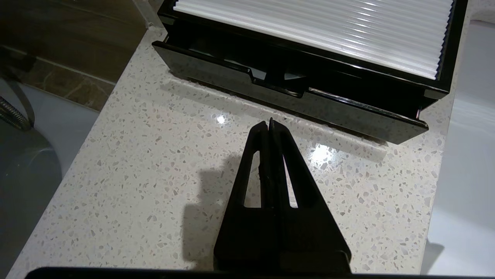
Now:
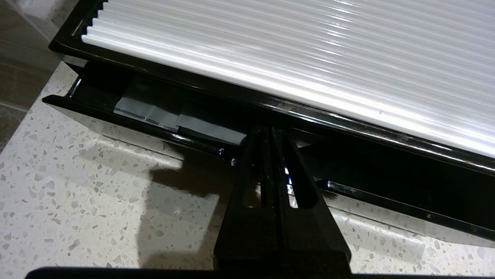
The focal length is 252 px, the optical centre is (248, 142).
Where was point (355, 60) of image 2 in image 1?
[331, 17]
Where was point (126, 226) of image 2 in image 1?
[188, 129]
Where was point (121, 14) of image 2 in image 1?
out of view
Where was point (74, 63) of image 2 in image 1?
[167, 23]
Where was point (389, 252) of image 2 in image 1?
[360, 154]
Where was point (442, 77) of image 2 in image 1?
[386, 27]
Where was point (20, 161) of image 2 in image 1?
[126, 90]
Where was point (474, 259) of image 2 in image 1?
[421, 162]
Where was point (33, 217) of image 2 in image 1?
[135, 122]
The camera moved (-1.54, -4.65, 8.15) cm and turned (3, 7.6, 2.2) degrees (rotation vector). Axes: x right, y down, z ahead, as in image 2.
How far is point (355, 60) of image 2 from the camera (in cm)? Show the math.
In image 1: (331, 17)
Lens distortion: small
Without the rotation = (331, 17) rotated by (-3, -7.6, -2.2) degrees = (290, 34)
Disparity in x = 290 − 355 = -65 px
Pixels from centre = 290 − 248 = 42 px
Depth = (focal length × move right − pixels from centre × move ahead) ÷ disparity = (252 × (-1.54) − 42 × 8.15) ÷ (-65) = (-388.08 − 342.3) ÷ (-65) = -730.38 ÷ (-65) = 11.2 cm
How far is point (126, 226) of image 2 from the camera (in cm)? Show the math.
In image 1: (188, 129)
Lens distortion: small
Without the rotation = (188, 129) rotated by (-3, -7.6, -2.2) degrees = (151, 145)
Disparity in y = 145 − 226 = -81 px
Pixels from centre = 145 − 142 = 3 px
Depth = (focal length × move down − pixels from centre × move ahead) ÷ disparity = (252 × (-4.65) − 3 × 8.15) ÷ (-81) = (-1171.8 − 24.45) ÷ (-81) = -1196.25 ÷ (-81) = 14.8 cm
